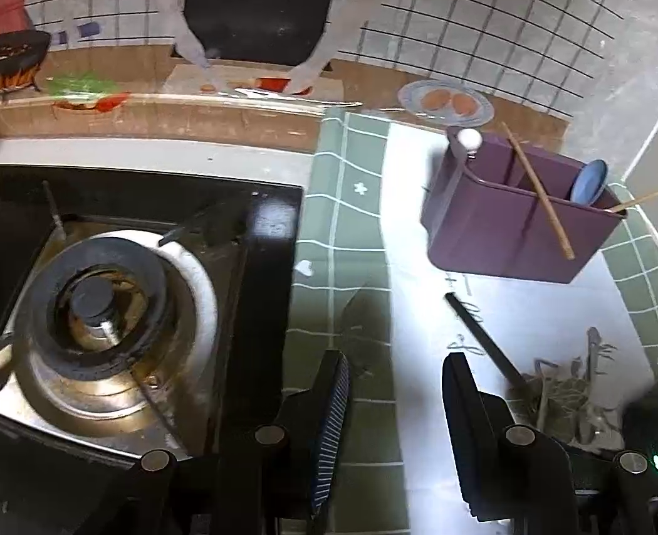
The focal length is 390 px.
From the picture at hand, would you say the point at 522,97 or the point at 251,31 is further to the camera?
the point at 522,97

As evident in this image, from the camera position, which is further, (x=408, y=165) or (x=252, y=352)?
(x=408, y=165)

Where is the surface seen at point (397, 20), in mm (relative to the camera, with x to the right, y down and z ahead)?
(61, -254, 333)

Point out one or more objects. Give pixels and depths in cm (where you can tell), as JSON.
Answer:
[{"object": "green-checked mat", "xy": [341, 269], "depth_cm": 33.0}, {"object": "dark handle", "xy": [319, 523]}, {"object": "stove", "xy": [97, 313], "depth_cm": 22.9}, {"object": "purple caddy", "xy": [507, 234], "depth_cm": 31.2}, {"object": "chopstick", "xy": [539, 190], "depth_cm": 27.1}, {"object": "blue spoon", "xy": [587, 181], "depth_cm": 33.3}]

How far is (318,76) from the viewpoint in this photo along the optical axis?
1.267 ft

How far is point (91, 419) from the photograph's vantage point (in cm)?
21.1

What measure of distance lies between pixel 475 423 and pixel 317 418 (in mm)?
37

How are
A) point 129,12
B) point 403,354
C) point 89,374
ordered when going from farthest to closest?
point 129,12 → point 403,354 → point 89,374

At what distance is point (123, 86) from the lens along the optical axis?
38.5cm

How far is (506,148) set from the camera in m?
0.331

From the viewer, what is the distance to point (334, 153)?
37.8 cm

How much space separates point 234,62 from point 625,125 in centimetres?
51.2

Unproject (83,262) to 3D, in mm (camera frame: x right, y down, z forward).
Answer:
(-195, -3, 259)

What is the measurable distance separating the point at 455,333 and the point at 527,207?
123 millimetres

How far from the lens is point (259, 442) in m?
0.077

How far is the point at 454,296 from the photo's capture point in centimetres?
33.3

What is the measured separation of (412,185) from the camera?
40.8 cm

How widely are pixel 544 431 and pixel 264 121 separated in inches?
16.58
